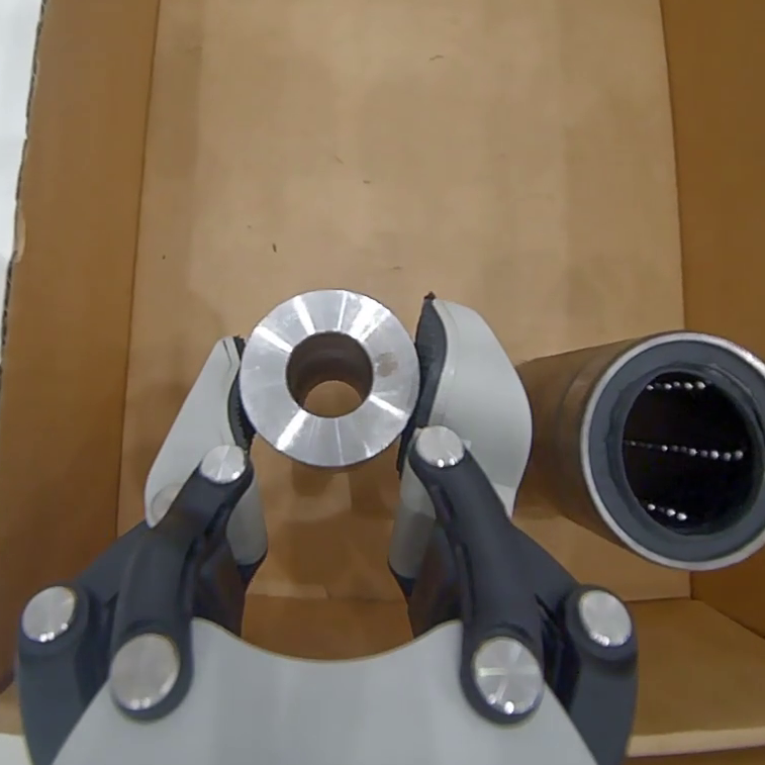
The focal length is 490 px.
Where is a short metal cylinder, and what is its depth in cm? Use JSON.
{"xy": [668, 443], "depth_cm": 12.0}
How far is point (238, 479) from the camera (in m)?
0.09
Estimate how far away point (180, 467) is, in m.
0.09
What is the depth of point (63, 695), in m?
0.06
